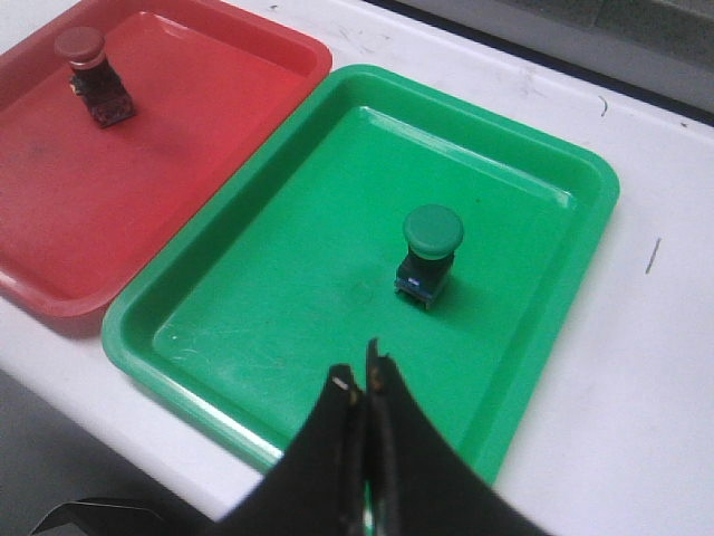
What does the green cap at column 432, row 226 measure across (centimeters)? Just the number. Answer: 3.8
